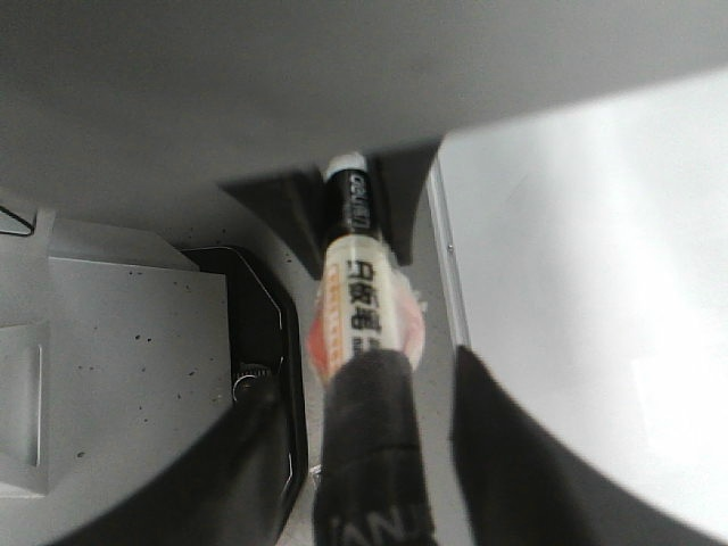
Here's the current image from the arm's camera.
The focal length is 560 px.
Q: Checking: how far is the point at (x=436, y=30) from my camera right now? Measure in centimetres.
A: It's roughly 8.2 cm from the lens.
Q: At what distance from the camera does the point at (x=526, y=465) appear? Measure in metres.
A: It's roughly 0.077 m from the lens.
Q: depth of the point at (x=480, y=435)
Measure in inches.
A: About 3.6 in.
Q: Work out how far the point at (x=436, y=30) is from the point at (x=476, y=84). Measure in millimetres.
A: About 18 mm, straight-line.
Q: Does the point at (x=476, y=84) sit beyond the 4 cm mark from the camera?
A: Yes.
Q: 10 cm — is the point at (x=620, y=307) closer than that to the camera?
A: No.
